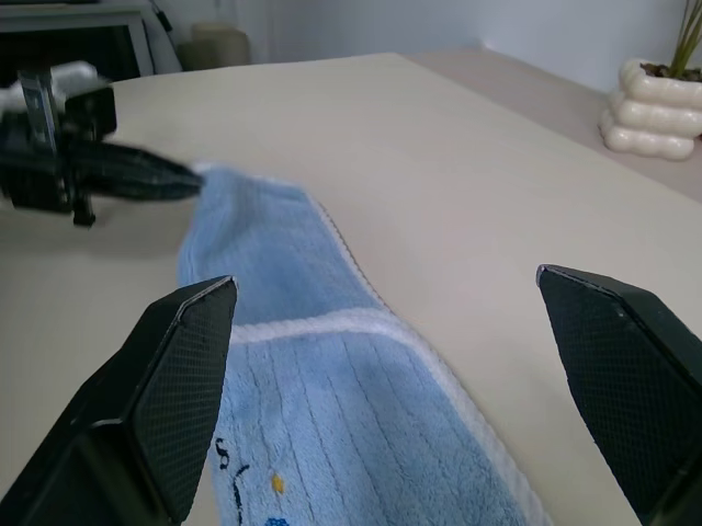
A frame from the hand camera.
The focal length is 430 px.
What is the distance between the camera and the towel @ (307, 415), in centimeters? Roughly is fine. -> 20
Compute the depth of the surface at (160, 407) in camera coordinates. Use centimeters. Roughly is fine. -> 6
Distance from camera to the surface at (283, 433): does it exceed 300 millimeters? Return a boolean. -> False
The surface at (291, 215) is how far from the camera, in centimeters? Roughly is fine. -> 32
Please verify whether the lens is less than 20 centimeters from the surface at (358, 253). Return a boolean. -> False
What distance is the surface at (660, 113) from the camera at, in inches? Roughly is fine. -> 18
